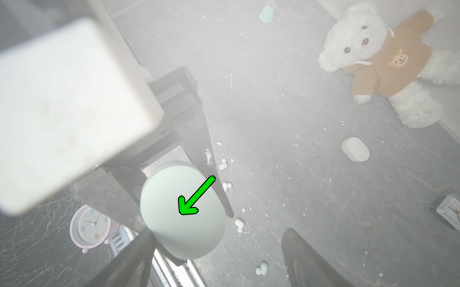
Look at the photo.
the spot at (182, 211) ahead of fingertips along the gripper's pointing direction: 0.006 metres.
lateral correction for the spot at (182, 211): Left.
